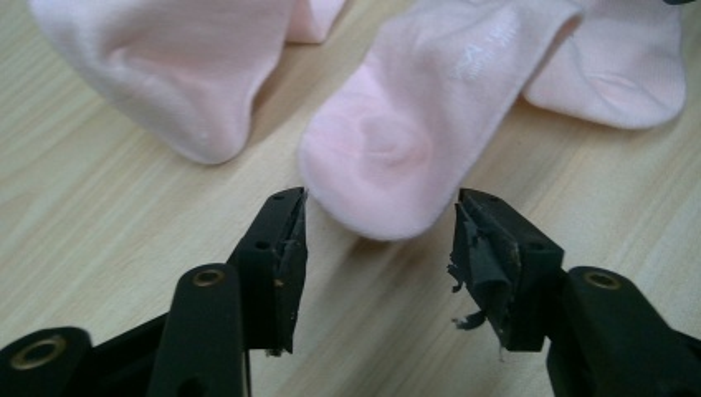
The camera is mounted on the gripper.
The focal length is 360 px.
1. So how far away from us is the spot at pixel 589,106 in this picture?
12.8 centimetres
2. Compare the depth of the spot at pixel 382,153 and the spot at pixel 615,47. Which is farther?
The spot at pixel 615,47
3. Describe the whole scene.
Pale pink socks lie on a light surface with a wood-grain pattern. Two black gripper fingers reach in from the bottom, on either side of the toe of the middle sock. The inner face of the right finger has a torn, peeling covering.
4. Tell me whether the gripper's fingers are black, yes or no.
Yes, they are black.
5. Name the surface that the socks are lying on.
A light wood-grain surface
6. How far does the crumpled sock at 182,75 lie from the point of view of this shot?
12.1 centimetres
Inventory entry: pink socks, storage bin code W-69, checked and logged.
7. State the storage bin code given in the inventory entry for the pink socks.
The storage bin code is W-69.
